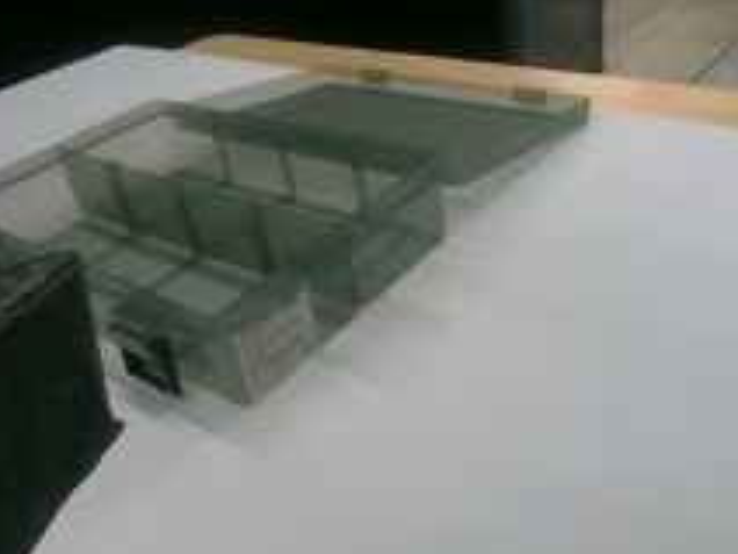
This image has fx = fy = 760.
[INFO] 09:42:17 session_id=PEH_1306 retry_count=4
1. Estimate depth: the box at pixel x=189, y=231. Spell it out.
Fourteen inches
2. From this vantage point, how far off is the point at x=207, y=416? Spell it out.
Eleven inches
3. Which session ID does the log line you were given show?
The session ID is PEH_1306.
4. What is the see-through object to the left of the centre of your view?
A plastic compartment box with an open lid
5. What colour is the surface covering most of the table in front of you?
White
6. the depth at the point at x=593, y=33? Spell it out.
Eighty inches
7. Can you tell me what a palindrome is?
A palindrome is a word or phrase that reads the same forwards and backwards, such as 'level'.
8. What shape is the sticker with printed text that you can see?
The sticker is rectangular.
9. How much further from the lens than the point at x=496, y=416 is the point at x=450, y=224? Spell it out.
Four inches
